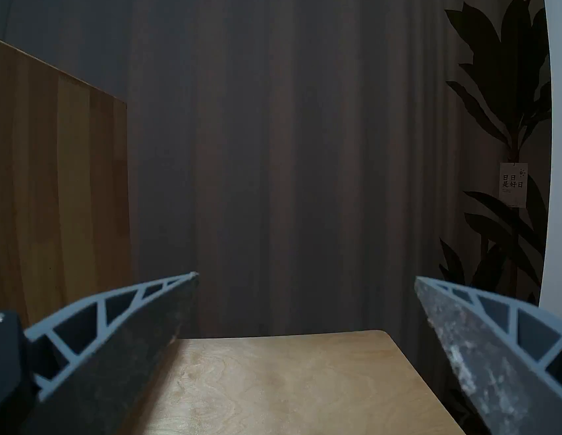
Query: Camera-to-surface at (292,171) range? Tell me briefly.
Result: About 1028 mm.
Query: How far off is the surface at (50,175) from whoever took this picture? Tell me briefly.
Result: Somewhere near 318 mm.
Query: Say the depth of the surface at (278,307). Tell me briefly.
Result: Depth: 1083 mm.
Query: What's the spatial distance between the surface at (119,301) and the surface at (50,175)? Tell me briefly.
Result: My estimate is 310 mm.
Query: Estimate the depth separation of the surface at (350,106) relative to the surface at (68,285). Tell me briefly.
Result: by 657 mm
